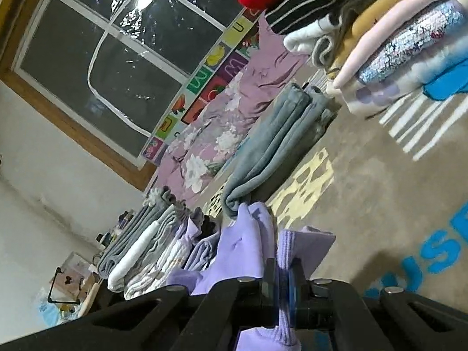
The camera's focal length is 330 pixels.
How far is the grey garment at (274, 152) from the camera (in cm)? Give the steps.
True size: about 25.3 cm
Endpoints: (231, 216), (318, 90)
Size in the image = sqrt((318 - 231)^2 + (216 - 90)^2) = 153 px
Distance = focal length * true size / size in the image = 330 * 25.3 / 153 = 54.6 cm
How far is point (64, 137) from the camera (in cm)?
188.1
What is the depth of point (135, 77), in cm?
174.0
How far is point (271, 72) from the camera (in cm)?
141.9
